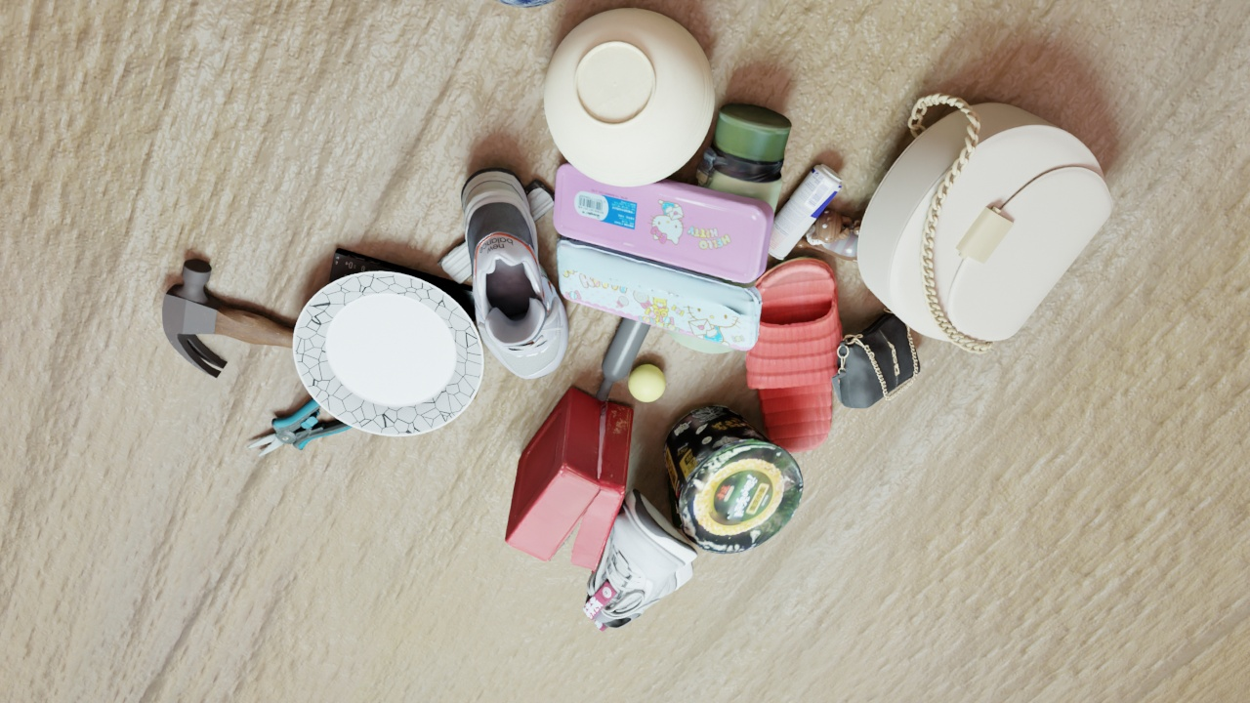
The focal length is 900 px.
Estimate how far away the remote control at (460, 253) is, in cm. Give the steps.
Opposite edges: (448, 274), (549, 190)
Physical span parallel to the image plane ≈ 12.8 cm
Span in pixels = √((549 − 448)² + (274 − 190)²) = 131 px
Depth = focal length × physical span / span in pixels = 900 × 12.8 / 131 = 87.9 cm
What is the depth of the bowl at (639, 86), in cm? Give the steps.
Opposite edges: (629, 7), (629, 187)
Physical span parallel to the image plane ≈ 15.0 cm
Span in pixels = 187 − 7 = 180 px
Depth = focal length × physical span / span in pixels = 900 × 15.0 / 180 = 75.0 cm
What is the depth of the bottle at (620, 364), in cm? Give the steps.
Opposite edges: (635, 321), (601, 400)
Physical span parallel to the image plane ≈ 9.1 cm
Span in pixels = √((635 − 601)² + (400 − 321)²) = 86 px
Depth = focal length × physical span / span in pixels = 900 × 9.1 / 86 = 95.2 cm
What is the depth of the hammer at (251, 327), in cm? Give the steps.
Opposite edges: (162, 317), (470, 301)
Physical span parallel to the image plane ≈ 32.1 cm
Span in pixels = √((470 − 162)² + (317 − 301)²) = 308 px
Depth = focal length × physical span / span in pixels = 900 × 32.1 / 308 = 93.8 cm
